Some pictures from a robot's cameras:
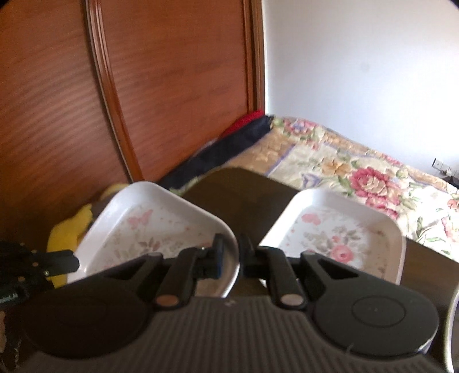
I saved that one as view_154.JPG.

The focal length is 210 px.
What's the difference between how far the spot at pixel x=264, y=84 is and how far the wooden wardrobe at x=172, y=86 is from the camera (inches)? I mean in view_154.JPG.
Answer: 45.7in
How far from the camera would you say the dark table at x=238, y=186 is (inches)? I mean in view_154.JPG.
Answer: 11.5in
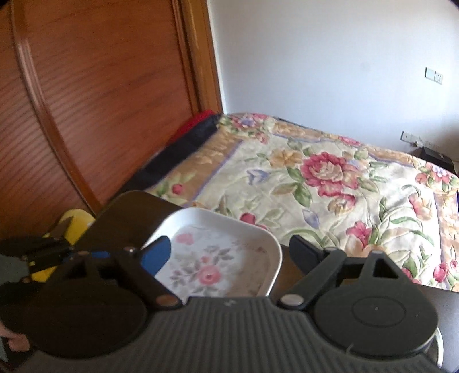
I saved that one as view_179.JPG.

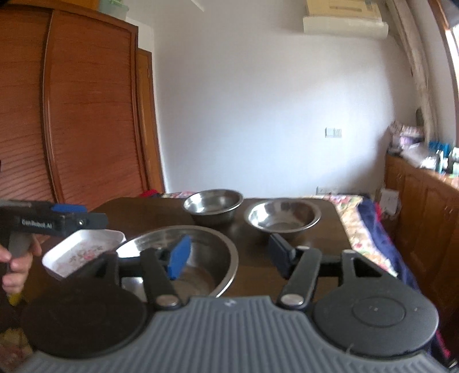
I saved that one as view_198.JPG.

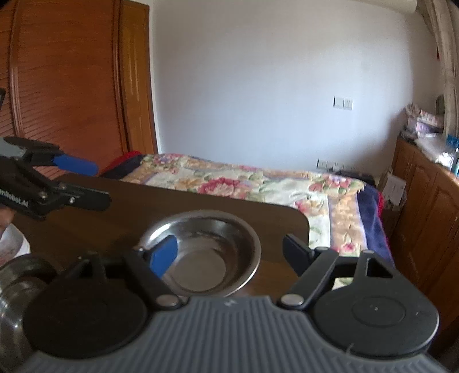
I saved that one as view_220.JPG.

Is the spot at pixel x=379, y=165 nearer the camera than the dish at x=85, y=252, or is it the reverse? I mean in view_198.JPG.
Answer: the dish at x=85, y=252
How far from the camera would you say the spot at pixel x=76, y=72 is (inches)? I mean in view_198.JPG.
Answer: 29.0in
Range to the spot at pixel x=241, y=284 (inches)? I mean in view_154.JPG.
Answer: 7.3in
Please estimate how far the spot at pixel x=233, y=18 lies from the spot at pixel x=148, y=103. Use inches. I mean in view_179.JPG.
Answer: 49.9in
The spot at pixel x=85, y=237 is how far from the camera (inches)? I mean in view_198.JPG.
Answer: 13.6in
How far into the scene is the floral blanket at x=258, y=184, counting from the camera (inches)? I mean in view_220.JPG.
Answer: 43.5in
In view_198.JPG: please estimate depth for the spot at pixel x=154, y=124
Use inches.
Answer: 84.7in
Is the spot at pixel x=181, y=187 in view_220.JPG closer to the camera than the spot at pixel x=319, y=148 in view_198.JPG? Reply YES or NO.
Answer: YES
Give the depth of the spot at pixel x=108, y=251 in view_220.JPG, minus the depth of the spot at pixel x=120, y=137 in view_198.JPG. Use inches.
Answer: -35.7in
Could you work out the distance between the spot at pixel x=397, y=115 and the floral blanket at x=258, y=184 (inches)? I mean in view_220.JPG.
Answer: 54.5in
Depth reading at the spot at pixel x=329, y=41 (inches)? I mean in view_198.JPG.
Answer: 58.0in
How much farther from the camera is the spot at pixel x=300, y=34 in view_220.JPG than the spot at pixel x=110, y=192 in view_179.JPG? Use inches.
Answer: 22.6in
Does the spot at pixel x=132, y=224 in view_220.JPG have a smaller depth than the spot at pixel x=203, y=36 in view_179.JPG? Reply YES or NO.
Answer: YES
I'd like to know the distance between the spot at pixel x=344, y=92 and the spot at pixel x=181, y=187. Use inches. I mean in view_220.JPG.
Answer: 56.2in
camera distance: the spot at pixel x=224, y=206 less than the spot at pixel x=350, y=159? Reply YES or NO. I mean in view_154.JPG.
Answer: YES
